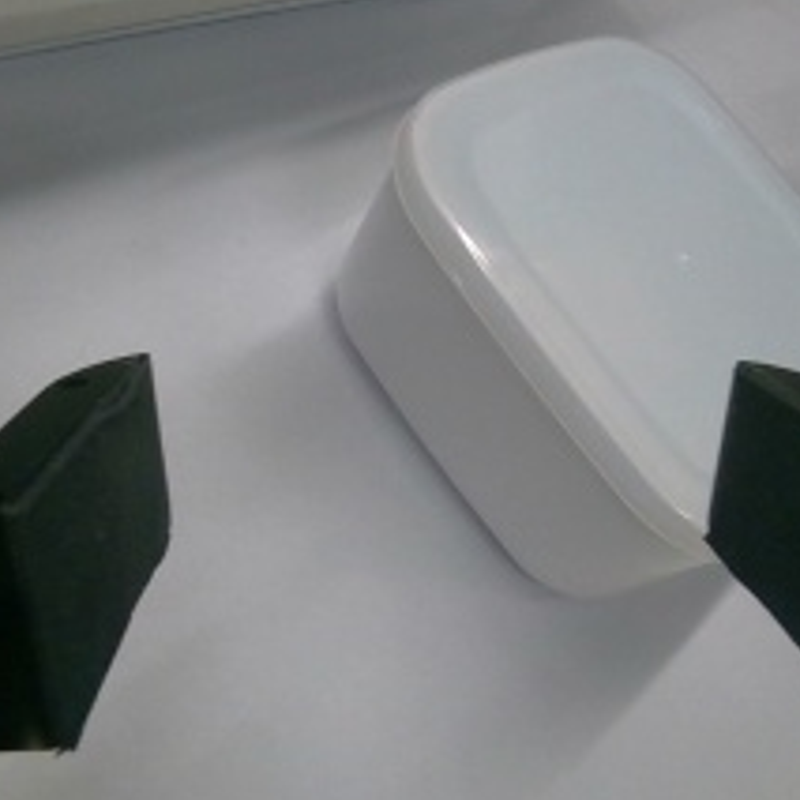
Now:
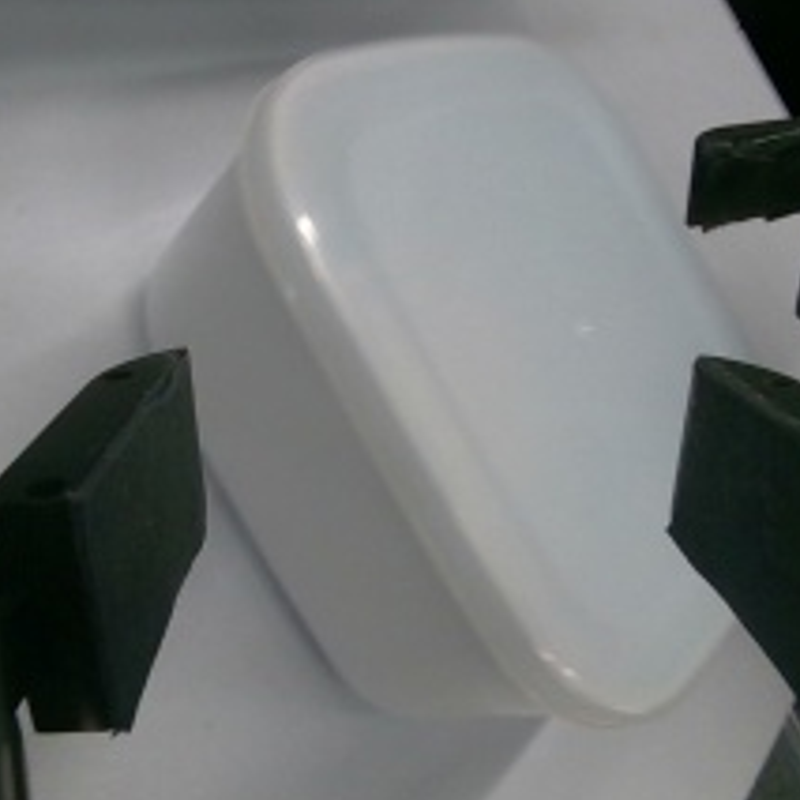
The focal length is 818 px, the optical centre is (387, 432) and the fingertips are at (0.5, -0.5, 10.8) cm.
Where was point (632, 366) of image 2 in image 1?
[735, 285]
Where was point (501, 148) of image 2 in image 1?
[601, 130]
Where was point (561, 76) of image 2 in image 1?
[652, 64]
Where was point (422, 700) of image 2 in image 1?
[591, 575]
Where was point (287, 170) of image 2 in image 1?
[429, 175]
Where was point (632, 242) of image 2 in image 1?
[730, 189]
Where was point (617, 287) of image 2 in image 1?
[716, 225]
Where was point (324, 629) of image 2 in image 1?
[501, 528]
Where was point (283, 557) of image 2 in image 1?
[459, 472]
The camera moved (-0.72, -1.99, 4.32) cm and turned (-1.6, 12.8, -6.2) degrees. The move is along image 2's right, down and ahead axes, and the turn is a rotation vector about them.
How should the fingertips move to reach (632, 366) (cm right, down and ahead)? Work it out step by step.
In image 1: (735, 285)
Lens distortion: small
Corrected for the turn = (735, 285) rotated by (1.6, -12.8, 6.2) degrees = (550, 299)
Parallax in x = 550 − 632 = -82 px
Pixels from centre = 550 − 387 = 163 px
Depth = (focal length × move right − pixels from centre × move ahead) / parallax = (818 × (-0.72) − 163 × 4.32) / (-82) = (-588.96 − 704.16) / (-82) = -1293.12 / (-82) = 15.8 cm
Right of the camera = (x − centre x) × depth / focal length = (632 − 387) × 15.8 / 818 = 4.7 cm
Down from the camera = (y − centre y) × depth / focal length = (366 − 432) × 15.8 / 818 = -1.3 cm
Offset = (right, down, depth) − fingertips = (4.7, -1.3, 15.8) − (0.5, -0.5, 10.8) = (4.2, -0.8, 5.0) cm
Is that point where the fingertips would close? no
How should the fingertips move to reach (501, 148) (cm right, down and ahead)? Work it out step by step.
In image 1: (601, 130)
Lens distortion: small
Corrected for the turn = (601, 130) rotated by (1.6, -12.8, 6.2) degrees = (446, 130)
Parallax in x = 446 − 501 = -55 px
Pixels from centre = 446 − 387 = 59 px
Depth = (focal length × move right − pixels from centre × move ahead) / parallax = (818 × (-0.72) − 59 × 4.32) / (-55) = (-588.96 − 254.88) / (-55) = -843.84 / (-55) = 15.3 cm
Right of the camera = (x − centre x) × depth / focal length = (501 − 387) × 15.3 / 818 = 2.1 cm
Down from the camera = (y − centre y) × depth / focal length = (148 − 432) × 15.3 / 818 = -5.3 cm
Offset = (right, down, depth) − fingertips = (2.1, -5.3, 15.3) − (0.5, -0.5, 10.8) = (1.6, -4.8, 4.5) cm
Is that point where the fingertips would close? no
